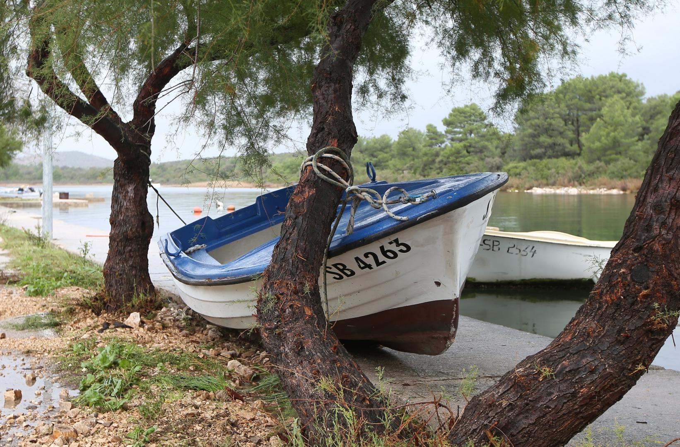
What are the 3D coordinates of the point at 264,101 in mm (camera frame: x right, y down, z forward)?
(-656, -1067, 5188)

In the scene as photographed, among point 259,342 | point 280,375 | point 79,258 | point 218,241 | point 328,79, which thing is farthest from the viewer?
point 79,258

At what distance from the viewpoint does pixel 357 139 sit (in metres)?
3.59

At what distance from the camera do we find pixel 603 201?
38.9m

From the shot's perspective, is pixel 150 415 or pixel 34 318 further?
pixel 34 318

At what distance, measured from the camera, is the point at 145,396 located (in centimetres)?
342

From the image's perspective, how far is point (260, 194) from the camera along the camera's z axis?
20.4 ft

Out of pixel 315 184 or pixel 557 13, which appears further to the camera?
pixel 557 13

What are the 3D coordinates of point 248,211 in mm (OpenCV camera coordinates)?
(-1042, -139, 6758)

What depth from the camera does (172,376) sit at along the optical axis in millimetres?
3754

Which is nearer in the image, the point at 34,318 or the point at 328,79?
the point at 328,79

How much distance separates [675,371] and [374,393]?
143 inches

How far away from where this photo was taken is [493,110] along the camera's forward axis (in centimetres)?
561

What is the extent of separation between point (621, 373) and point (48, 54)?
4.61 metres

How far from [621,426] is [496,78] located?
12.2 feet

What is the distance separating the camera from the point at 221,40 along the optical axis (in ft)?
13.3

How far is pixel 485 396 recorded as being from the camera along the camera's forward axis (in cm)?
255

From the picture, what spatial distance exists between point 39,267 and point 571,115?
61.8 m

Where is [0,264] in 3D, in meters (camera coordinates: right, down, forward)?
(-5.01, 0.61, 8.77)

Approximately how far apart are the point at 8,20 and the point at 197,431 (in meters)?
3.81

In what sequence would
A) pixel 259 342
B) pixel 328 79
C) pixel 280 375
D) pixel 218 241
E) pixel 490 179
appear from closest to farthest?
pixel 280 375 < pixel 328 79 < pixel 490 179 < pixel 259 342 < pixel 218 241

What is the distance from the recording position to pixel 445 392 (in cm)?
392

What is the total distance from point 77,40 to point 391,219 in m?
2.23
